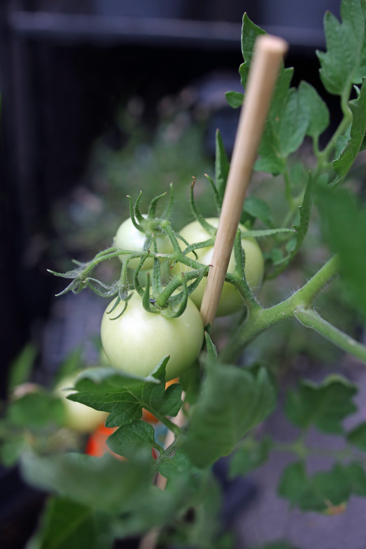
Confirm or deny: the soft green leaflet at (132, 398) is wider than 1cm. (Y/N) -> Y
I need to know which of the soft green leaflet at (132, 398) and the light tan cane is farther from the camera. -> the soft green leaflet
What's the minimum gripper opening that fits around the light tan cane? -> 0.8cm
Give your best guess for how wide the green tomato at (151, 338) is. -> 4.7cm
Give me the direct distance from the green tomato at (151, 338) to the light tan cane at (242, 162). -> 9.1cm
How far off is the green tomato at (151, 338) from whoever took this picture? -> 26.4cm
